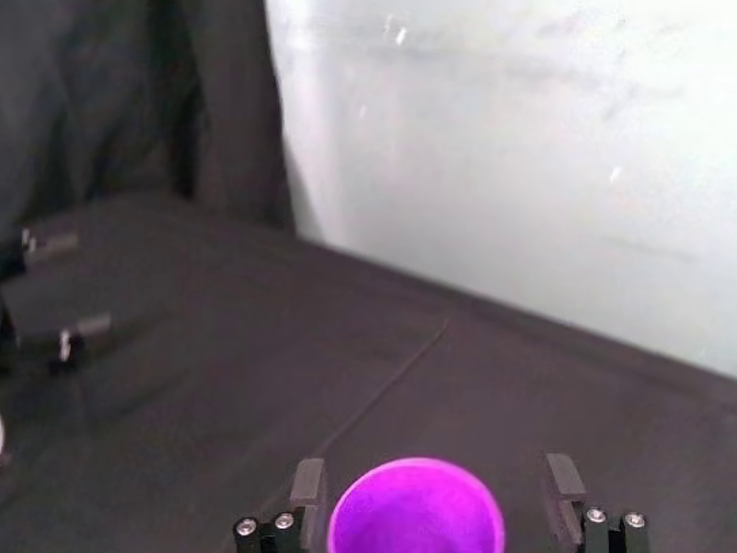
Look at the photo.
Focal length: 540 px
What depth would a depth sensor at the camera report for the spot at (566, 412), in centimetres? 37 cm
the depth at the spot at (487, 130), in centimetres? 72 cm
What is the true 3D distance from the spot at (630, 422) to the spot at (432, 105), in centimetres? 54 cm
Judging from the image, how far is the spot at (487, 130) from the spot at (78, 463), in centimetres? 60 cm
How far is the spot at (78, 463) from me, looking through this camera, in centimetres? 37 cm
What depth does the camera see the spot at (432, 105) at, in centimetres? 76 cm
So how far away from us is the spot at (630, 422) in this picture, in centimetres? 35 cm
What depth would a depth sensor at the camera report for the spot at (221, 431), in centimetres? 39 cm
